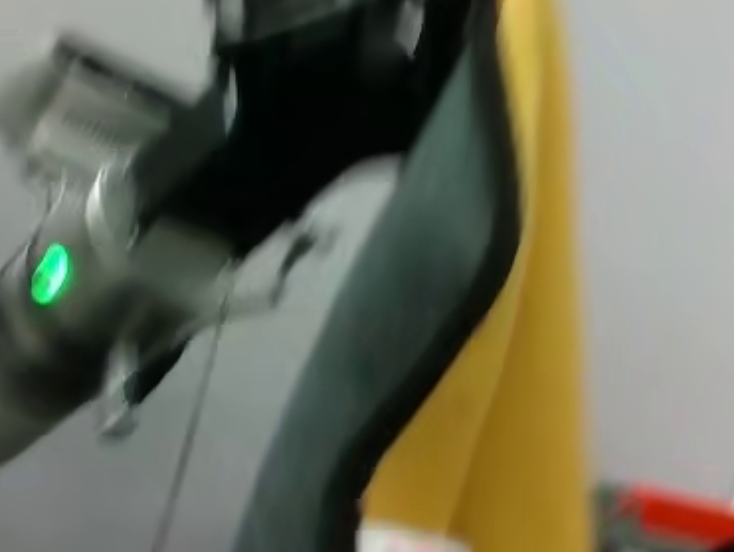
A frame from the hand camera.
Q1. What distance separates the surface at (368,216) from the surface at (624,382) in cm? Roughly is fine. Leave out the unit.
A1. 22

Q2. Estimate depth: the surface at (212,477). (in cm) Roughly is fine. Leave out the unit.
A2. 75

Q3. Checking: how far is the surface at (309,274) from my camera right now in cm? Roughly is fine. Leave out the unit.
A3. 75

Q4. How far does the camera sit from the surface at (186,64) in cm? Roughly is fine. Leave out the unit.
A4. 72

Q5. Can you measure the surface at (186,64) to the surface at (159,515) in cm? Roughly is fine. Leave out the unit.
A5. 28

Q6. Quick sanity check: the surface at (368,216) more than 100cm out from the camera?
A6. No

